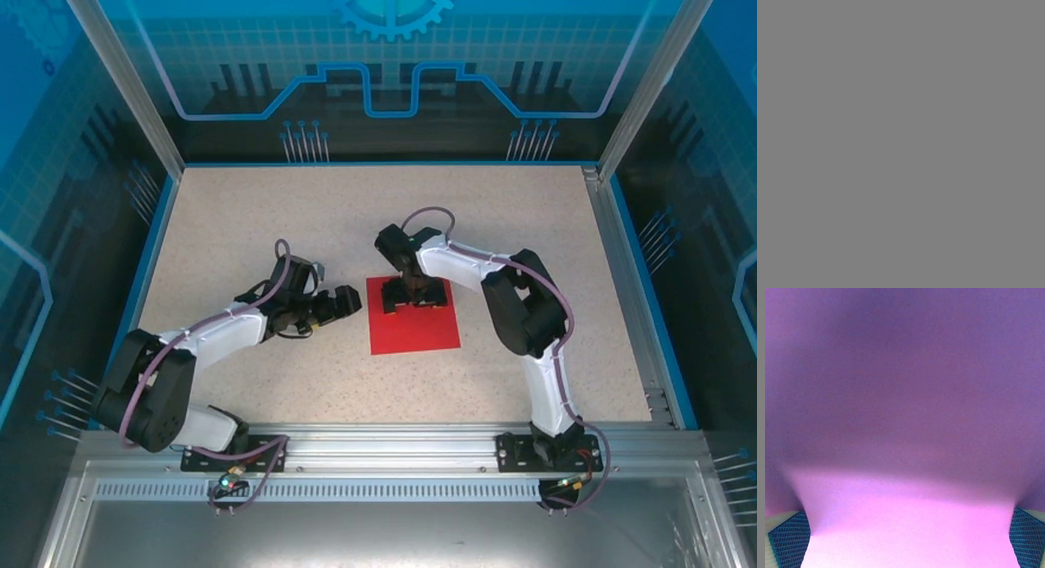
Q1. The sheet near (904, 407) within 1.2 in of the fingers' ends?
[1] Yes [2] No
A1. 2

